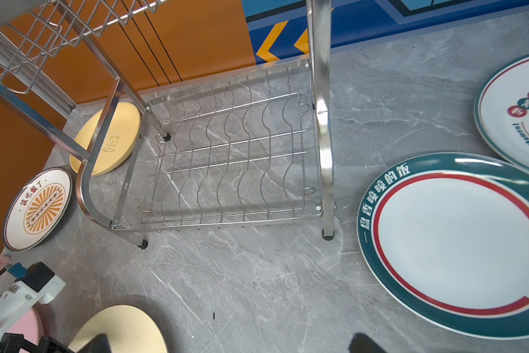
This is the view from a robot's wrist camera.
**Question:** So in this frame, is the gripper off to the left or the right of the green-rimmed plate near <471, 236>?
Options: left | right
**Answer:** left

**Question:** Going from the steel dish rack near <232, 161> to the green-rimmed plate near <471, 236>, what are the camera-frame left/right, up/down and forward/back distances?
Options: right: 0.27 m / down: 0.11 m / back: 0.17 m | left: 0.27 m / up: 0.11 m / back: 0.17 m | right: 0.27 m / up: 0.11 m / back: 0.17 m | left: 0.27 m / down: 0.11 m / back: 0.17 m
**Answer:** right: 0.27 m / down: 0.11 m / back: 0.17 m

